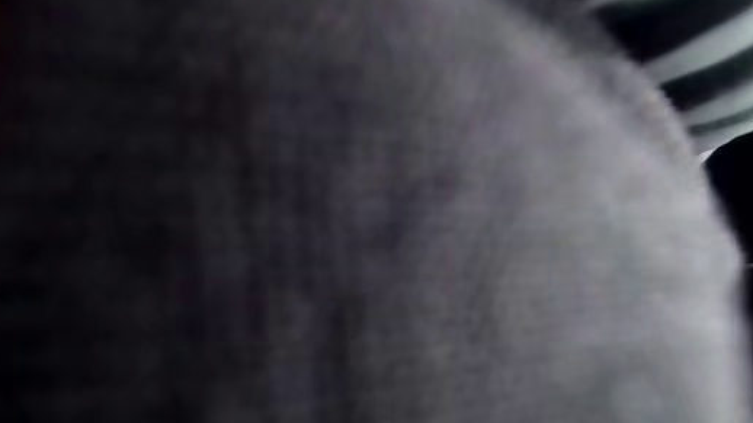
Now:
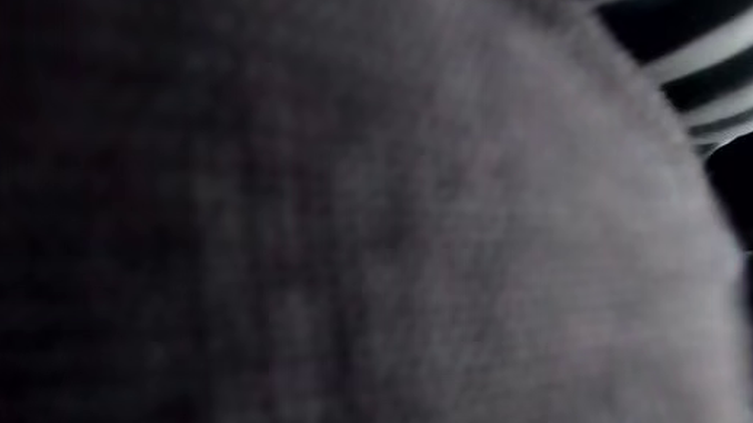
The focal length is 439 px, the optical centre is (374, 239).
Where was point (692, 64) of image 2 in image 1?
on the gripper
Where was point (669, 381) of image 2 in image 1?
moved
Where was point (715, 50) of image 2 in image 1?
on the gripper
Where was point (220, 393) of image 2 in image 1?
on the gripper
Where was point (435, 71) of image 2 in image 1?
on the gripper
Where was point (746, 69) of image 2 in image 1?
on the gripper
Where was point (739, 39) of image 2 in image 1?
on the gripper
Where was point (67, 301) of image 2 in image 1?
on the gripper
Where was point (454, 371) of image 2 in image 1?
on the gripper
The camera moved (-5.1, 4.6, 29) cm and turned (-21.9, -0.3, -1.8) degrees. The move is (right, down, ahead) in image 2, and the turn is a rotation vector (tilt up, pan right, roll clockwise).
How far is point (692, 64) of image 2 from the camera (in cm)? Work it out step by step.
In image 1: it moves with the camera, so can't triangulate
Depth by eye ≈ 6.8 cm
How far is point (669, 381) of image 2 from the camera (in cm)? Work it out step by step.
In image 1: it moved, so can't triangulate
Depth by eye ≈ 6.3 cm
